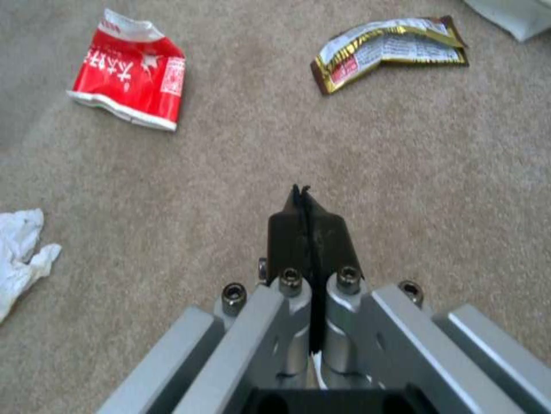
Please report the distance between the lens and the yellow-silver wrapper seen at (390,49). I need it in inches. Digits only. 13.2
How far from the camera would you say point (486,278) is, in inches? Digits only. 9.7
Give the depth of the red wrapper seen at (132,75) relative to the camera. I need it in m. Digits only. 0.346
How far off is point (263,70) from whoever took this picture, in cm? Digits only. 36.1
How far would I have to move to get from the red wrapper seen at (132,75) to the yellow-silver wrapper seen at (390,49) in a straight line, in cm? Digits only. 31.8
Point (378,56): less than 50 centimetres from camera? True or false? True
